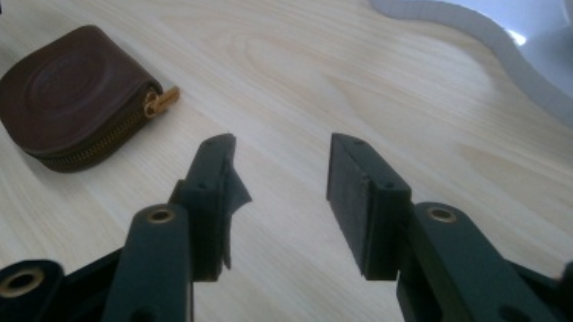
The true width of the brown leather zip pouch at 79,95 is 0.08 m.
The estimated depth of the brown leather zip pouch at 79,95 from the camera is 0.20 m.
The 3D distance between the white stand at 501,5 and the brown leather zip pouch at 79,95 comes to 0.26 m.
